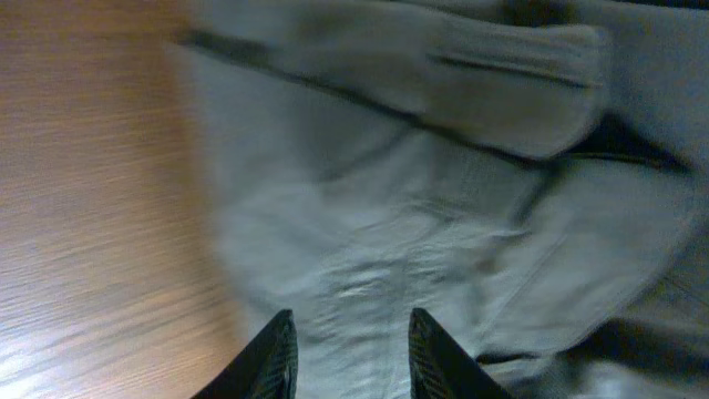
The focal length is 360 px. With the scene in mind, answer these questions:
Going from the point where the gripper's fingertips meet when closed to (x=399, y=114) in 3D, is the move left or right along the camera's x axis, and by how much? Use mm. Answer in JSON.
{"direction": "right", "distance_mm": 22}

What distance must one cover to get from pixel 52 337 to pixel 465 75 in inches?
8.54

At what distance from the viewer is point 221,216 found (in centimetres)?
16.6

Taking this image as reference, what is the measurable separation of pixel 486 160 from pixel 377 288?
94 mm

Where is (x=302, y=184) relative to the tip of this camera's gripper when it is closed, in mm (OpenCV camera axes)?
(-24, -41, 77)

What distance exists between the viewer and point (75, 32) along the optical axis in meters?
0.122

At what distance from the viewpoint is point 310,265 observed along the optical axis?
19.1 centimetres

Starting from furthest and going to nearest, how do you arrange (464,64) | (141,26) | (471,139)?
1. (471,139)
2. (464,64)
3. (141,26)

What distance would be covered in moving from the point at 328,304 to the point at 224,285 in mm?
58

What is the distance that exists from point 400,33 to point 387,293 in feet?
0.454

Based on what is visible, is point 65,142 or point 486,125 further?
point 486,125

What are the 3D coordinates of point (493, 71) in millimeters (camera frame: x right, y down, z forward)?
(65, -61, 168)

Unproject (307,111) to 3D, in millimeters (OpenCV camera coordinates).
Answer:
(-22, -40, 162)

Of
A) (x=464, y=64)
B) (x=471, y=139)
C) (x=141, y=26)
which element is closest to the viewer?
(x=141, y=26)

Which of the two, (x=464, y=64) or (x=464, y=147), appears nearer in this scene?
(x=464, y=64)

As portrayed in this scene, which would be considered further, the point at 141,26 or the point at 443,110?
the point at 443,110

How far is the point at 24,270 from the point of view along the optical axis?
140 mm

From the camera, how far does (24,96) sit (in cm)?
12.2

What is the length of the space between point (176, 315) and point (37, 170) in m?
0.086

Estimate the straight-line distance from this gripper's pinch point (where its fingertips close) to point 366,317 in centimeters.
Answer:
12.3

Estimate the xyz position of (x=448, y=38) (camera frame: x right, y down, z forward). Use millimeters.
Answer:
(41, -71, 158)

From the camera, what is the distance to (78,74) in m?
0.126

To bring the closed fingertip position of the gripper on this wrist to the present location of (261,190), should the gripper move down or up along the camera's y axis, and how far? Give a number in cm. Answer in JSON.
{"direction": "up", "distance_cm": 3.8}

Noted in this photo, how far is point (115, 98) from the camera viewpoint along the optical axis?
0.436 ft

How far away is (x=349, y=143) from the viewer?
0.564 ft

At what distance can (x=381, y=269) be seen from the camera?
0.204 meters

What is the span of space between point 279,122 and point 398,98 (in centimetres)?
5.6
